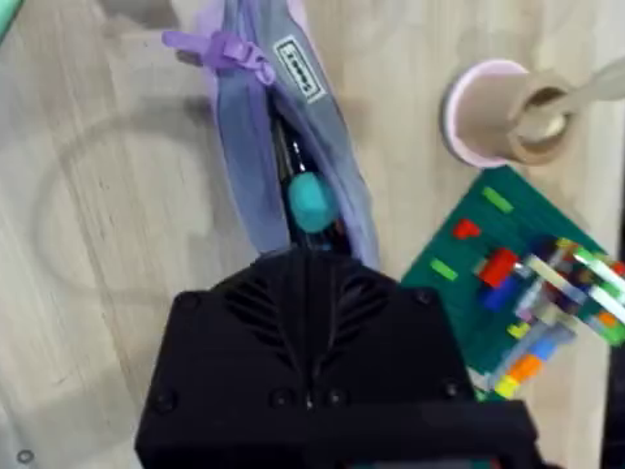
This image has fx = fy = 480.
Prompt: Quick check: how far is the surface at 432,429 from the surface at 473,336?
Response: The distance of the surface at 432,429 from the surface at 473,336 is about 361 mm.

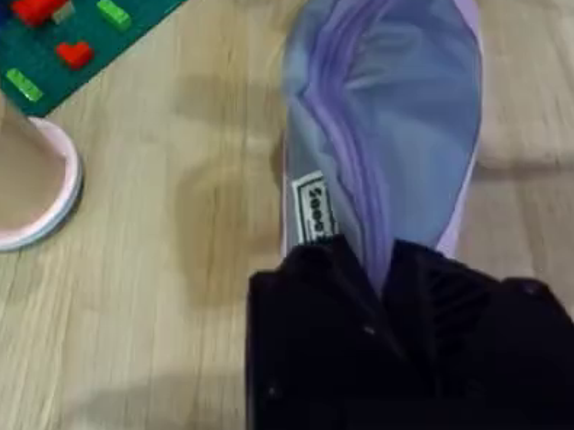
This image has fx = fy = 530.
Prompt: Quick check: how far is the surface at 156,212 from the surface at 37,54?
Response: The distance of the surface at 156,212 from the surface at 37,54 is about 142 mm.

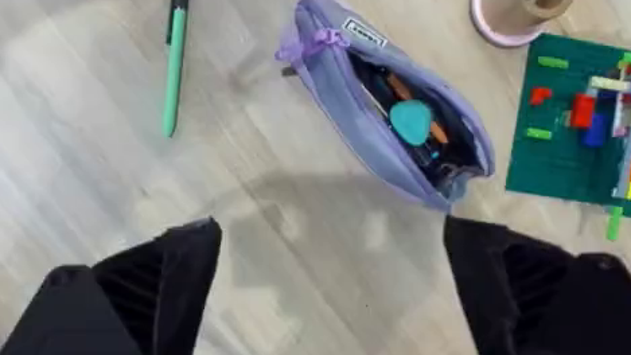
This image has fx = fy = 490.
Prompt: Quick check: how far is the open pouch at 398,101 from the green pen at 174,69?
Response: The distance of the open pouch at 398,101 from the green pen at 174,69 is about 204 mm.

